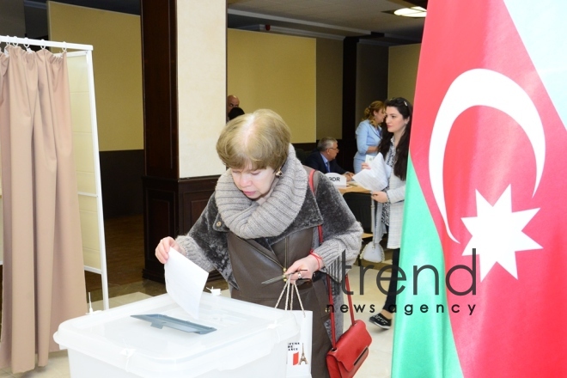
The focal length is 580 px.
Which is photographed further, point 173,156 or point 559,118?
point 173,156

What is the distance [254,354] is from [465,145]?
581 millimetres

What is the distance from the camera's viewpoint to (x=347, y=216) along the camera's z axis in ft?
5.74

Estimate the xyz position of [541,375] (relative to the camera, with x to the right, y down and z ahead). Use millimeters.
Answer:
(379, 275, 846)

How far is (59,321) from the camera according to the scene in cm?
326

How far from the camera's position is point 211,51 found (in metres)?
5.01

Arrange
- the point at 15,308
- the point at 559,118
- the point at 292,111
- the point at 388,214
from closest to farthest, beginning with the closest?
the point at 559,118 < the point at 15,308 < the point at 388,214 < the point at 292,111

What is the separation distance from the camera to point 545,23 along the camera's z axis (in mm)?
801

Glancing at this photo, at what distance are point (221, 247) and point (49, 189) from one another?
1.67 meters

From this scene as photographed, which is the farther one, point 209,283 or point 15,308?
point 209,283

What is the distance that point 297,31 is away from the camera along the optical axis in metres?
11.4

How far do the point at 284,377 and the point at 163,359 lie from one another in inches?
13.4

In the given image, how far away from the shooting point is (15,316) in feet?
9.89

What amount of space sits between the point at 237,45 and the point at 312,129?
8.23 ft

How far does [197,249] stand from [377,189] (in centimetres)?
214

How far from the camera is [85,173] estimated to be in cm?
343

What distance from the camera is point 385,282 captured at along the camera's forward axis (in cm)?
500

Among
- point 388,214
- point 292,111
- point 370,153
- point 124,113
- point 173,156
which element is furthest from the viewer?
point 292,111

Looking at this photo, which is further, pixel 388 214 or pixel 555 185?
pixel 388 214

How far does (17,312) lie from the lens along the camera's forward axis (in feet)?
9.86

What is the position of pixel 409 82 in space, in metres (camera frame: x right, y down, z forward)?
(2.72, -2.29, 12.41)

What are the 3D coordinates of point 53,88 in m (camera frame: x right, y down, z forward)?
(-1.23, -0.54, 3.08)

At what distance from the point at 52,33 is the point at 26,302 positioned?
535 cm
